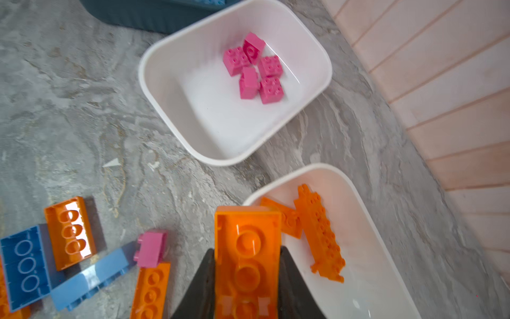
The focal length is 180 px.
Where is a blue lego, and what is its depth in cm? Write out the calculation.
Position in the image: (80, 287)
Edges: (89, 266), (103, 287)
Apparent size = √((103 − 89)² + (287 − 266)²) = 25 px
Physical size ≈ 2.4 cm
Distance from the camera = focal length × physical size ÷ apparent size = 180 × 2.4 ÷ 25 = 17.3 cm
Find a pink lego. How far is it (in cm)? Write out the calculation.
Position in the image: (236, 60)
Edges: (225, 65), (245, 55)
Apparent size = √((245 − 225)² + (65 − 55)²) = 22 px
Physical size ≈ 3.6 cm
Distance from the camera = focal length × physical size ÷ apparent size = 180 × 3.6 ÷ 22 = 29.5 cm
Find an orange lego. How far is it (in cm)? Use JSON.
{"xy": [66, 215], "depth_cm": 19.8}
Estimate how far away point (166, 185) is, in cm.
23.4
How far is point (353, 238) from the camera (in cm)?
23.6
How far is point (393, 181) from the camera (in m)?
0.32
